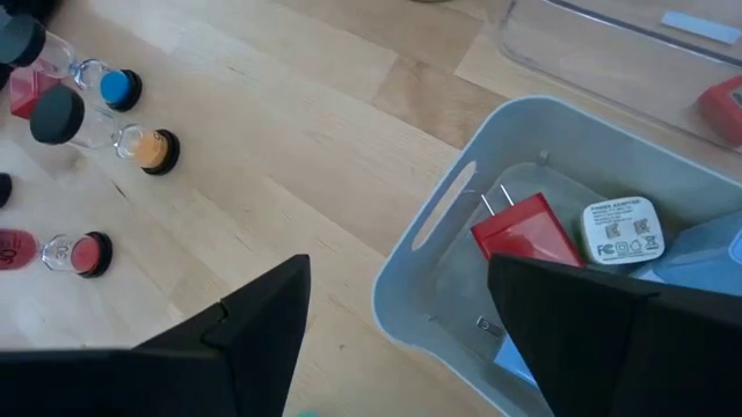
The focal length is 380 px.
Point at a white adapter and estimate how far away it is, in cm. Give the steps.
Pixel: (620, 229)
Edges: (617, 198), (627, 263)
Apparent size = sqrt((627 - 617)^2 + (263 - 198)^2) = 66 px
Physical size ≈ 3.3 cm
Depth = focal length * physical size / apparent size = 380 * 3.3 / 66 = 19.0 cm
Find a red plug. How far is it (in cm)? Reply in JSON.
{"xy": [528, 232], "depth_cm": 21.2}
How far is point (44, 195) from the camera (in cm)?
42.1
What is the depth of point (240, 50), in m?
0.356
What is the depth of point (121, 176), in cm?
38.3
